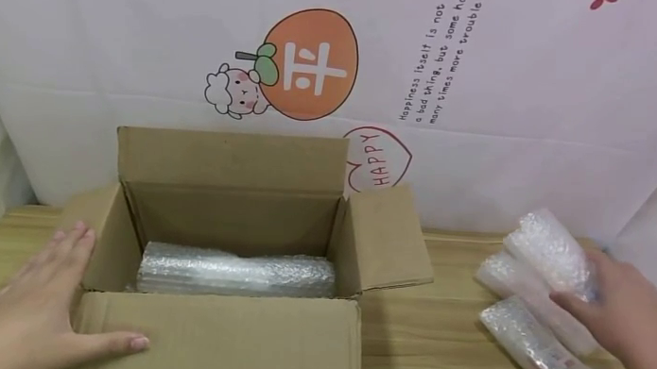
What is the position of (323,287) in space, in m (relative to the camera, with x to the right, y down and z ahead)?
(-0.007, 0.135, 0.522)

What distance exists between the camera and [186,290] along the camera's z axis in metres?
0.482

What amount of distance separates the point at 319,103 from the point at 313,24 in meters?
0.115

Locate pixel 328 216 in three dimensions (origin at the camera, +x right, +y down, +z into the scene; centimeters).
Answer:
(-0.1, 4.6, 57.0)

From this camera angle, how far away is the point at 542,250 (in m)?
0.555

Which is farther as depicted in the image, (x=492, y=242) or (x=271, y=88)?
(x=492, y=242)

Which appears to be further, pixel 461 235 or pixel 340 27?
pixel 461 235

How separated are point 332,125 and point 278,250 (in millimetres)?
208

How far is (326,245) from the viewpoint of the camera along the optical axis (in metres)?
0.599

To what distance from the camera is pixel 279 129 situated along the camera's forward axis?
2.095 ft

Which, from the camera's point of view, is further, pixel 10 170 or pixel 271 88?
pixel 10 170

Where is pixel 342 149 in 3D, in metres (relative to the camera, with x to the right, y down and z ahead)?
(0.015, -0.044, 0.516)

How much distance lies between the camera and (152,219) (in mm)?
547

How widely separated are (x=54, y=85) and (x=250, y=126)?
26.6cm

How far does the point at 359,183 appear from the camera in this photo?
71.2 centimetres

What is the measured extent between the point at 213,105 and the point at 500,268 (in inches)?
19.58

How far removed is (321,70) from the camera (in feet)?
1.910

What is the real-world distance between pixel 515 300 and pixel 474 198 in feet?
0.634

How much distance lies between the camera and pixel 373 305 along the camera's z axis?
2.109ft

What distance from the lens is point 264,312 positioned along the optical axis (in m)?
0.409

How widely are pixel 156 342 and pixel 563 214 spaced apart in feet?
2.207
